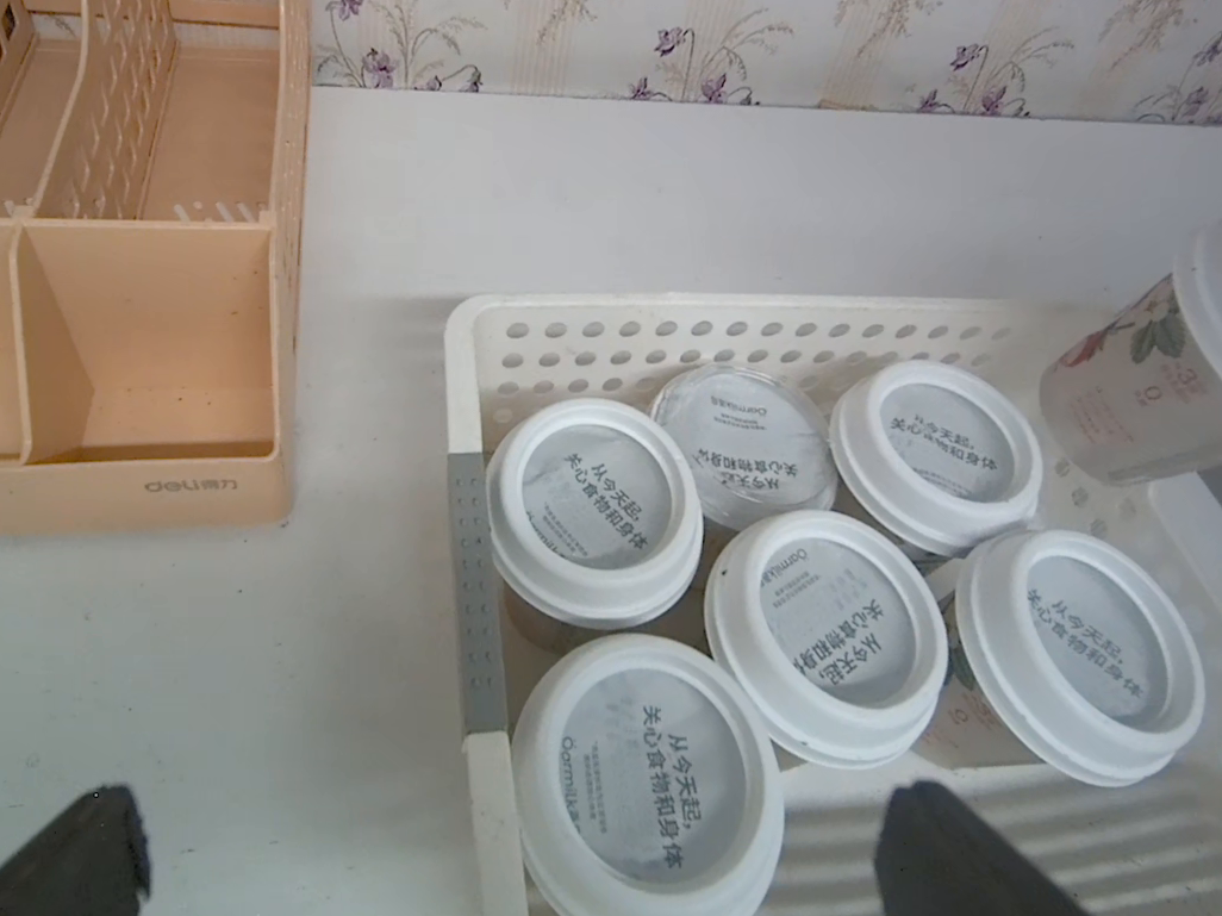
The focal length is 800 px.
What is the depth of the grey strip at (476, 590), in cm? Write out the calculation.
Physical span ≈ 7.5 cm
Edge pixels: (467, 453), (486, 730)
Span in the image = √((486 - 467)² + (730 - 453)²) = 278 px
Depth = focal length × physical span / span in the image = 800 × 7.5 / 278 = 21.6 cm
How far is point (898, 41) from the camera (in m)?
0.576
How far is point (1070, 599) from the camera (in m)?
0.259
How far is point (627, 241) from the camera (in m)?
0.449
